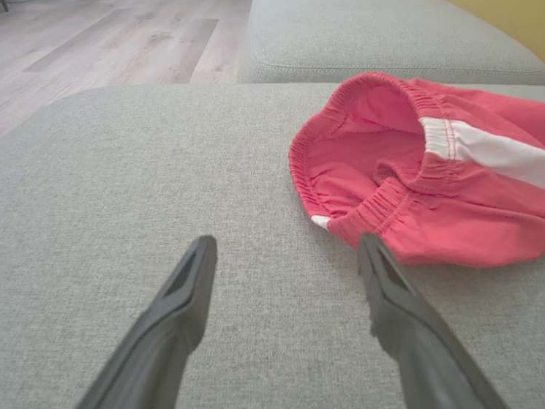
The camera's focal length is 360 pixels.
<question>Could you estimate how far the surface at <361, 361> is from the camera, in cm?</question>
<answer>16.0 cm</answer>
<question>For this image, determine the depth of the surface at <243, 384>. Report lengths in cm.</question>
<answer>15.6 cm</answer>
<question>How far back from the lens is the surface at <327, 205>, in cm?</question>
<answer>21.8 cm</answer>
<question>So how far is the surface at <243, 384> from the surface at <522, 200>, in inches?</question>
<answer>6.6 in</answer>
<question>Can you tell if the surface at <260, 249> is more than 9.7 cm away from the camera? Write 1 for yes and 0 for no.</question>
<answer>1</answer>
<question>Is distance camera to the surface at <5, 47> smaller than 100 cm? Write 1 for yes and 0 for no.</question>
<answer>0</answer>
